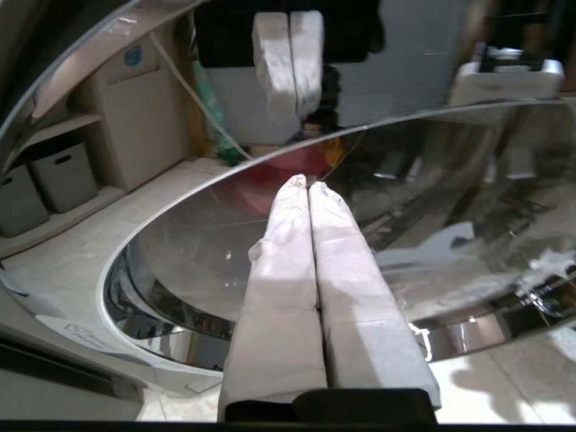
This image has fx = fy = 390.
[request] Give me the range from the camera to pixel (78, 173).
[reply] Somewhere near 24.2 centimetres.
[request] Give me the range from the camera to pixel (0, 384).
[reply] Somewhere near 42.0 centimetres.
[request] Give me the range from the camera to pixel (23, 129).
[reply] Somewhere near 19.5 centimetres.
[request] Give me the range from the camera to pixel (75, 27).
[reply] Somewhere near 17.8 centimetres.
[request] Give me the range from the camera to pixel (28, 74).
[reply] Somewhere near 18.3 centimetres.
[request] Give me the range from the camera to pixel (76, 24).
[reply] Somewhere near 17.7 centimetres.
